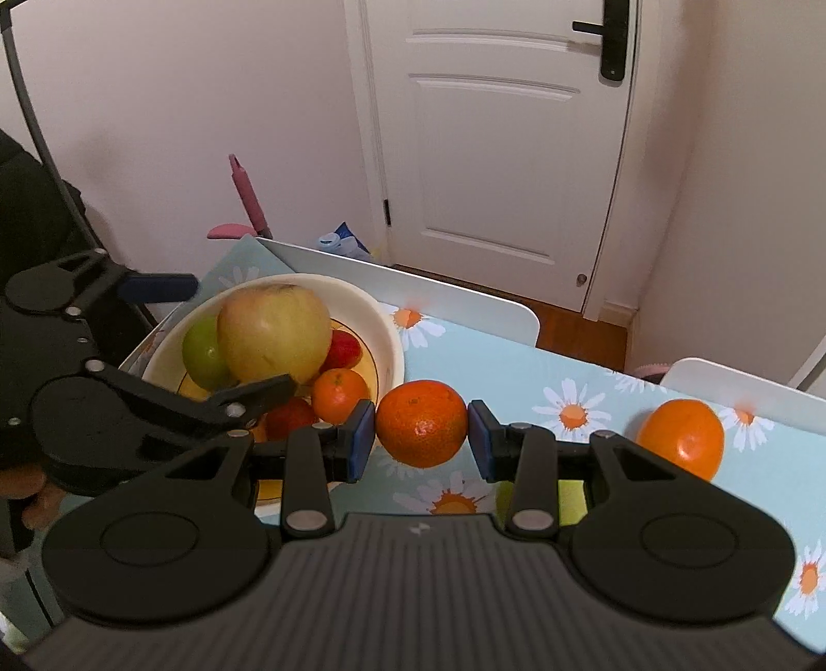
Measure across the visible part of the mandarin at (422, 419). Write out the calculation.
Actual span ≈ 3.2 cm
Opposite edges: (422, 380), (422, 468)
Span in pixels = 468 - 380 = 88 px
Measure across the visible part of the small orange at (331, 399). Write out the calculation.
Actual span ≈ 3.7 cm
Opposite edges: (315, 414), (358, 374)
Span in pixels = √((358 - 315)² + (414 - 374)²) = 59 px
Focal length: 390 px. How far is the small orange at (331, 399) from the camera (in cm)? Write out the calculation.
Distance = focal length × actual span / span in pixels = 390 × 3.7 / 59 = 24.5 cm
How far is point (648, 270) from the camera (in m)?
1.081
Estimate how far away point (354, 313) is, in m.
0.287
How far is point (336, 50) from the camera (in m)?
0.930
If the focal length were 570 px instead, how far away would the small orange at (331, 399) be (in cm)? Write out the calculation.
Distance = focal length × actual span / span in pixels = 570 × 3.7 / 59 = 35.7 cm
